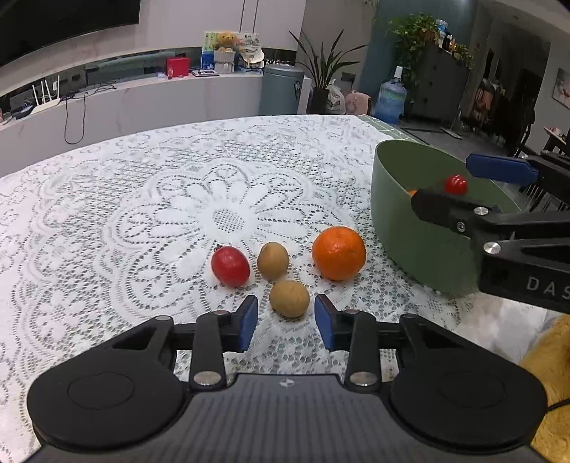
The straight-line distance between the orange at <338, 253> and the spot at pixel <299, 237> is 6.0 cm.
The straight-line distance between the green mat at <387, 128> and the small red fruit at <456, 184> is 38.3 cm.
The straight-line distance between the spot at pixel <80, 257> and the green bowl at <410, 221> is 27.7 cm.
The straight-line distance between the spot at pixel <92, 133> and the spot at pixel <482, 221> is 169.3 cm.
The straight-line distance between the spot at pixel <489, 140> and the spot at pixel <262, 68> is 422.3 cm.
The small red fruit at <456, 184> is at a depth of 27.4 cm.
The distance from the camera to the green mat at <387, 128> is 59.3 cm.
